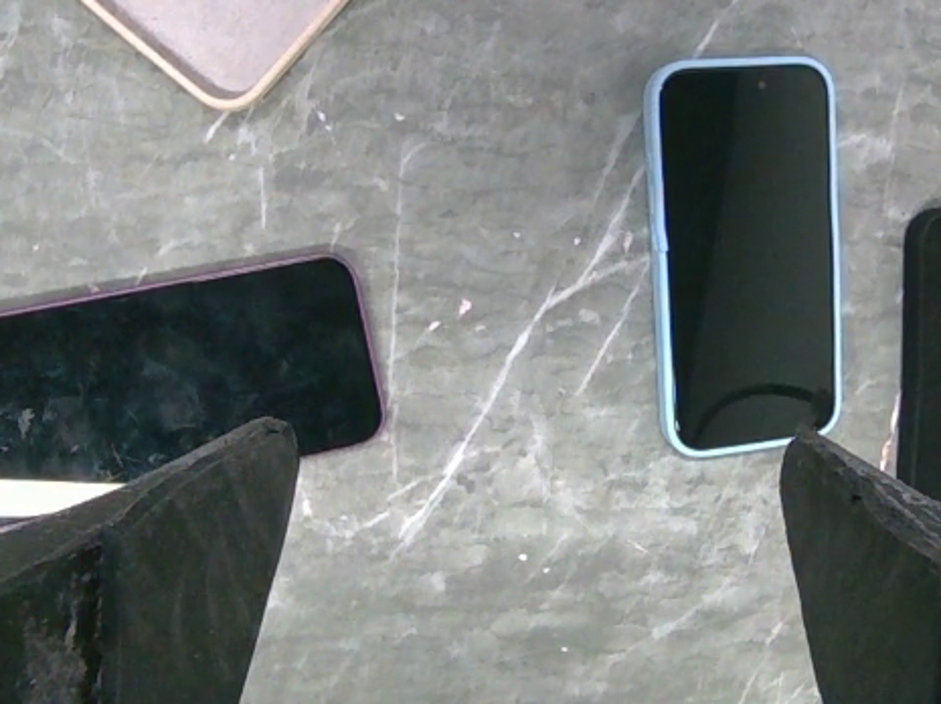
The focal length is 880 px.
1. Which half of the picture would contain the phone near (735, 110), left or right, after a flip that keeps the top and bottom edges where they are?
Left.
2. Is there more horizontal room between the phone and the left edge of the photo than between it and the right edge?
Yes.
